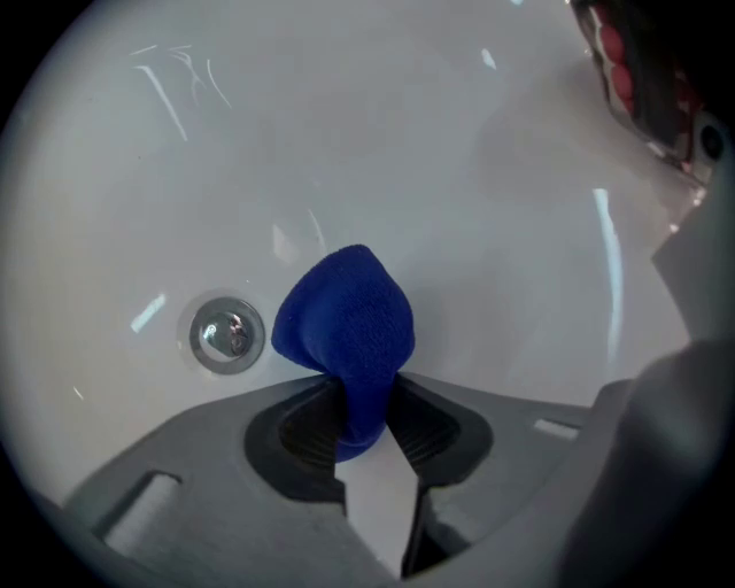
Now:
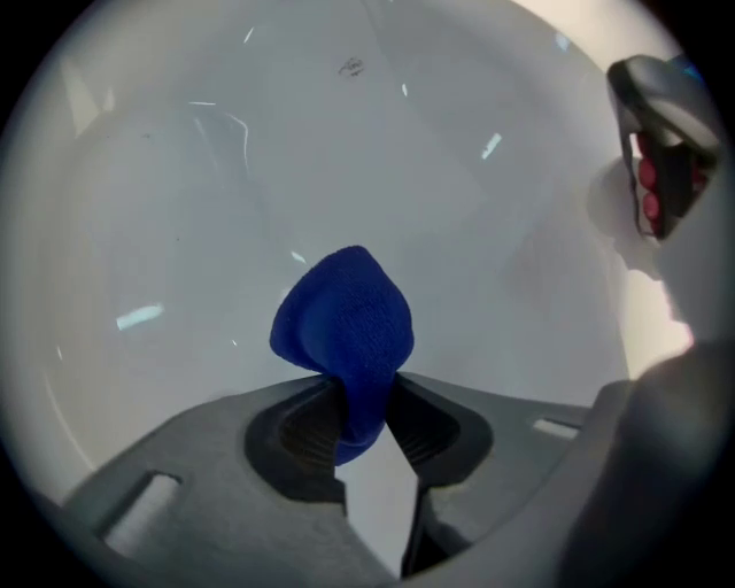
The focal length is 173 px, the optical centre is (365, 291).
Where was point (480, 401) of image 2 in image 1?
on the gripper
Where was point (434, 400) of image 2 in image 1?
on the gripper
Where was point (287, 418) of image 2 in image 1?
on the gripper
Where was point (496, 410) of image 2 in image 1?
on the gripper
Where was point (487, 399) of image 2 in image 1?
on the gripper
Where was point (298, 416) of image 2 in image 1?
on the gripper
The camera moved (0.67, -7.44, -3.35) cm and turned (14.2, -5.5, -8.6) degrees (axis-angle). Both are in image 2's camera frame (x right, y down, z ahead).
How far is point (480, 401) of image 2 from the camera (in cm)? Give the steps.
Match in image 1: it moves with the camera, so can't triangulate
Depth ~ 5.3 cm
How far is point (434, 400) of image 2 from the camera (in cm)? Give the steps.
Match in image 1: it moves with the camera, so can't triangulate
Depth ~ 6.0 cm
